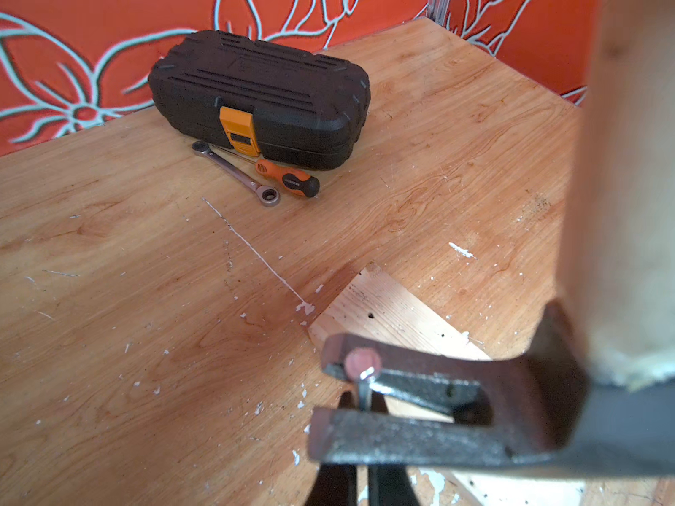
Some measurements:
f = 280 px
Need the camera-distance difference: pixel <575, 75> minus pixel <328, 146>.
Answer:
about 16.8 centimetres
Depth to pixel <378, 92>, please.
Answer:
about 44.9 centimetres
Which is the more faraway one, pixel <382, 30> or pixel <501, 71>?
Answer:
pixel <382, 30>
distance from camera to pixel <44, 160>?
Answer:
about 36.5 centimetres
